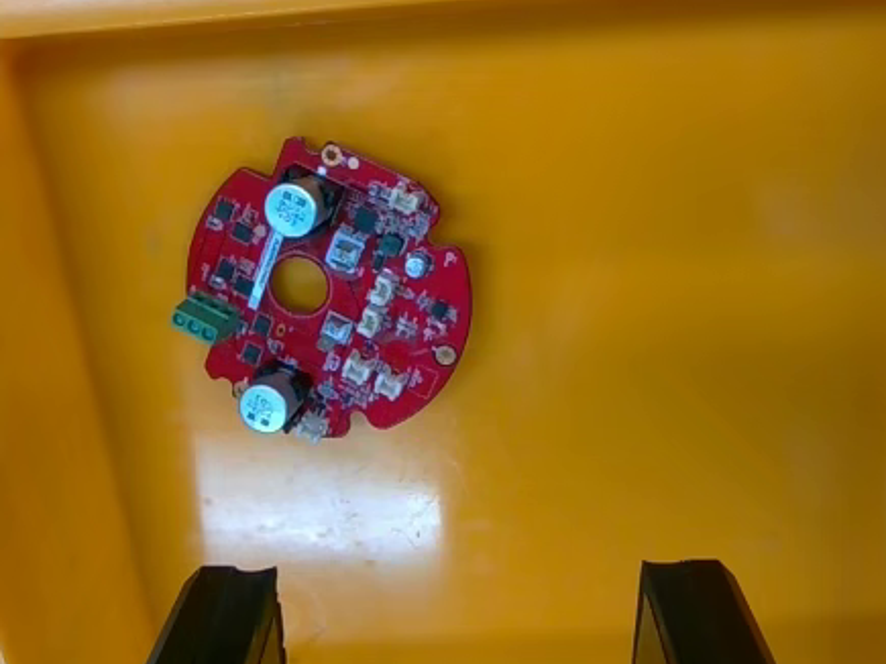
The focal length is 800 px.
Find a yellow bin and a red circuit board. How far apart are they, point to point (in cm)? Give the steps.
Yellow bin: pixel (707, 159), depth ≈ 24.0 cm
Red circuit board: pixel (422, 337), depth ≈ 24.3 cm
Gap across the image ≈ 10.1 cm
Depth gap = 24.3 − 24.0 = 0.3 cm
Straight-line distance = √(gap across the image² + depth gap²) = √(10.1² + 0.3²) = 10.1 cm
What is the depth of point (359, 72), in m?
0.237
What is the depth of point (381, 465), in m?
0.274
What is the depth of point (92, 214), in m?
0.251
